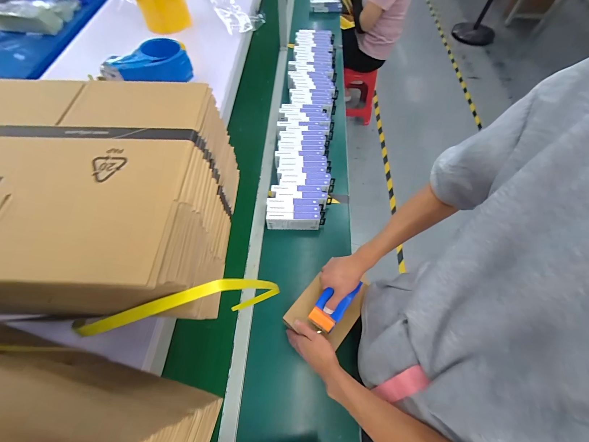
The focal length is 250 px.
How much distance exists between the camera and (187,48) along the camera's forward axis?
0.691 metres

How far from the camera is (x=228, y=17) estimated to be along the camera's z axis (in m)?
0.622

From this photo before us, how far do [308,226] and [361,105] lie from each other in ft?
6.135

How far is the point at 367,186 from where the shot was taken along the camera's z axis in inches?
75.90

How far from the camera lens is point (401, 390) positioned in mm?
429

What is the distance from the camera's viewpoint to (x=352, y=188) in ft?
6.258

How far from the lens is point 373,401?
42.0 centimetres

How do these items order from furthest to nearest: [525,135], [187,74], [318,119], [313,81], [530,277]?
[313,81]
[318,119]
[187,74]
[525,135]
[530,277]

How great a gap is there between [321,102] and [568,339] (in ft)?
3.532

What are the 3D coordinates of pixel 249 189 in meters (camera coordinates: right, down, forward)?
(-0.219, -0.155, 1.228)

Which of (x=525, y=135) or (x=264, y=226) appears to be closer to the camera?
(x=525, y=135)

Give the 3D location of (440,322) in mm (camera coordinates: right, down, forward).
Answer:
(211, 147, 362)

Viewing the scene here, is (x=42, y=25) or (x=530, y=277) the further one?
(x=42, y=25)

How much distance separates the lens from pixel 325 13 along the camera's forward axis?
159.2 centimetres

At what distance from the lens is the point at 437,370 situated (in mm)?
361

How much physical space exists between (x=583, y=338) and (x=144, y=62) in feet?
2.311

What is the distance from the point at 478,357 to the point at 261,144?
1.136 m

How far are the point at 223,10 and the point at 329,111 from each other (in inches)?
22.93

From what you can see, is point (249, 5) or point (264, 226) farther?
point (249, 5)

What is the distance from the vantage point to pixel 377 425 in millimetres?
385

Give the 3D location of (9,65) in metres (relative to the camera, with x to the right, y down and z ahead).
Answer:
(-1.711, -0.934, 1.510)

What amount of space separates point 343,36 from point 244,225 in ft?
5.215

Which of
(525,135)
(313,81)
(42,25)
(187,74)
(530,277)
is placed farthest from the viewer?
(42,25)
